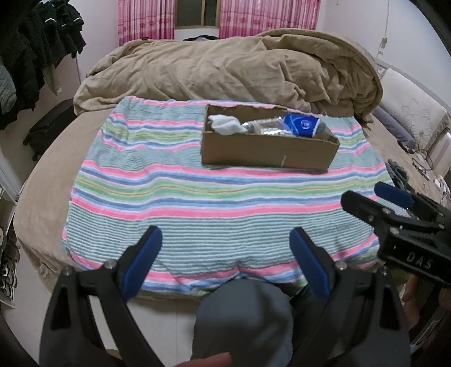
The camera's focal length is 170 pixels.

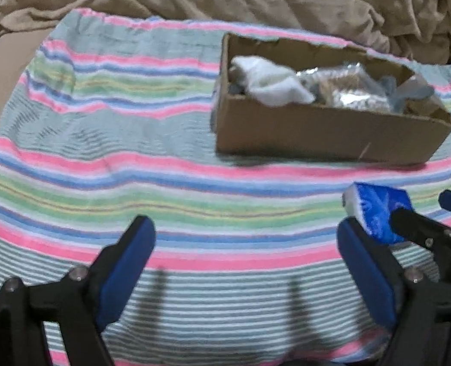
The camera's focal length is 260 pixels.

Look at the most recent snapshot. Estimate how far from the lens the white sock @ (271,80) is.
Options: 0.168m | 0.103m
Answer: 0.168m
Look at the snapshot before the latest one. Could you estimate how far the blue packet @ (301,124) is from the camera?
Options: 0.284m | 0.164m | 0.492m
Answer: 0.284m
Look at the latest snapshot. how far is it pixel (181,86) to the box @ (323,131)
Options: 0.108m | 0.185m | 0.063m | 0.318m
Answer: 0.185m
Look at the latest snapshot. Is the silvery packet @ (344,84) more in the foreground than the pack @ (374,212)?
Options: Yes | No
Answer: No
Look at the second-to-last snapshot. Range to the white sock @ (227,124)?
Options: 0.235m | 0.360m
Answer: 0.235m
